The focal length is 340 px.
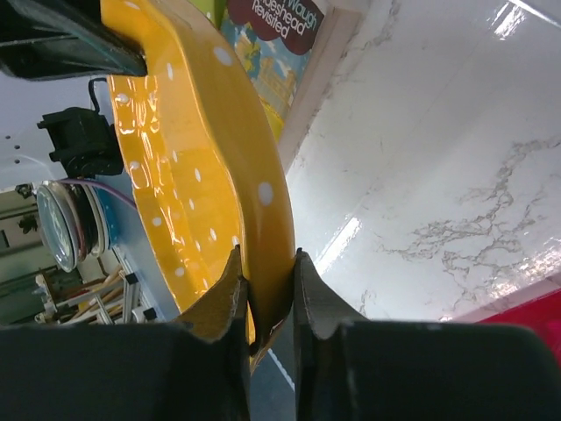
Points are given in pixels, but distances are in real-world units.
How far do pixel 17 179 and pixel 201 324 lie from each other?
0.47 meters

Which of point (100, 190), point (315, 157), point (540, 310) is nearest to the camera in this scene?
point (540, 310)

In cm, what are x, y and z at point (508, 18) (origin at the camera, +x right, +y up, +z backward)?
(12.4, 10.3, -18.3)

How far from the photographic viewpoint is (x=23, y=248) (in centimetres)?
355.2

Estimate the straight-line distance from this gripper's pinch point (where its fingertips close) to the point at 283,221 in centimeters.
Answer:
3.7

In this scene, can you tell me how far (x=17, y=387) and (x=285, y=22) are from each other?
28.7cm

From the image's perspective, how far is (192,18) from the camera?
0.12 meters

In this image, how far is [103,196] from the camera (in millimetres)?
849

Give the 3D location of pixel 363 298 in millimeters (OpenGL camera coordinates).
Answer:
(78, -81, -317)

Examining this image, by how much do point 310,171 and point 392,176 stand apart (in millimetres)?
85

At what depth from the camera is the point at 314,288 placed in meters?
0.10

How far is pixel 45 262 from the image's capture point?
12.250 feet

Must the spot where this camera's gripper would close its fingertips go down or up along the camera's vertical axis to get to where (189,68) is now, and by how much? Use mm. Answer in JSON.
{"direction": "up", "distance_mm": 66}

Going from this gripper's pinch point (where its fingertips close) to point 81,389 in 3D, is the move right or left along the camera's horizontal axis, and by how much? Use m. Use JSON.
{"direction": "left", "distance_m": 0.016}

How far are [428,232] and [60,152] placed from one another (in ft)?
1.42

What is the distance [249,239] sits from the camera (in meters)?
0.11

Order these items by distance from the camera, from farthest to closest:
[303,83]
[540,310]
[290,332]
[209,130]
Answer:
[290,332], [303,83], [540,310], [209,130]

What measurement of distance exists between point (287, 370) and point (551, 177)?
372 mm

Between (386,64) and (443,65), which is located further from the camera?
(386,64)

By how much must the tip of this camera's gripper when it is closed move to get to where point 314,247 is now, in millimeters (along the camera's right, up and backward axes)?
(38, -16, -200)

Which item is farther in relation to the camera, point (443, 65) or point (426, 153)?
point (426, 153)

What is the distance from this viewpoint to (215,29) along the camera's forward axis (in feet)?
0.40

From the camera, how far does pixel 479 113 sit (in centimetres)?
20.5

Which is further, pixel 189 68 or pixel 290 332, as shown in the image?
pixel 290 332

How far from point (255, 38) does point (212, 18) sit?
70 mm

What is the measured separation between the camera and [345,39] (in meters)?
0.25

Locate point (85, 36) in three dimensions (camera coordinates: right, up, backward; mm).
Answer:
(-100, 90, -175)
